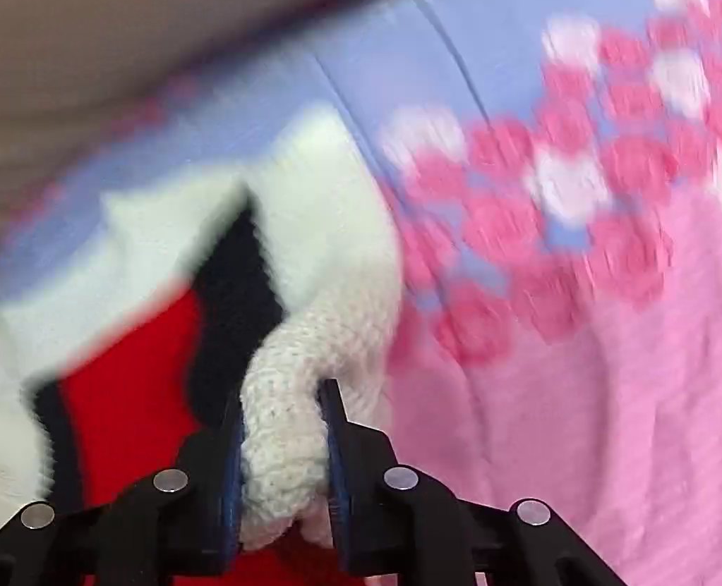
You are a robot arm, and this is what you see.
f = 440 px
Check whether the camera can see a pink floral sheet. Yes or no? Answer: yes
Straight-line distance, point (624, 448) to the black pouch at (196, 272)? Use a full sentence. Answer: I can't find the black pouch in this picture.
